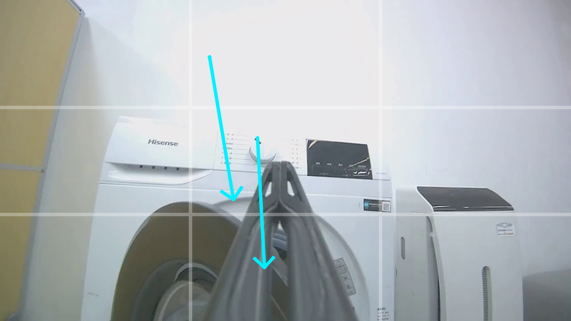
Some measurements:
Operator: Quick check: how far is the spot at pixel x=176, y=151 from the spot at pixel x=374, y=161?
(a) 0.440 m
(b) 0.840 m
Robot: a
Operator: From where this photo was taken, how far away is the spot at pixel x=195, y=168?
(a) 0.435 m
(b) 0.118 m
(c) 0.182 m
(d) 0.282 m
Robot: a
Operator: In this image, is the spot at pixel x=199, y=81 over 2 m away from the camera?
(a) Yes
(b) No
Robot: b
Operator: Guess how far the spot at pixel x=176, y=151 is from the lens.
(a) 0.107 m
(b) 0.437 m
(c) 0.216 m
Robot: b
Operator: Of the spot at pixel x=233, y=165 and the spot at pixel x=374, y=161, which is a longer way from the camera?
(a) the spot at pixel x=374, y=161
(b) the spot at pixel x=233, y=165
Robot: a
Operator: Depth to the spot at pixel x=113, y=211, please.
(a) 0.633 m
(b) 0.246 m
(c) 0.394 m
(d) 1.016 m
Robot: c
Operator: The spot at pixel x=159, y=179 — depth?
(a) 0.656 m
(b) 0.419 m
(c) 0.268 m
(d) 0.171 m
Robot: b
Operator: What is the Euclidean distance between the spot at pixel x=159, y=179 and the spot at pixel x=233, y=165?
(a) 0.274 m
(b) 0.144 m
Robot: b
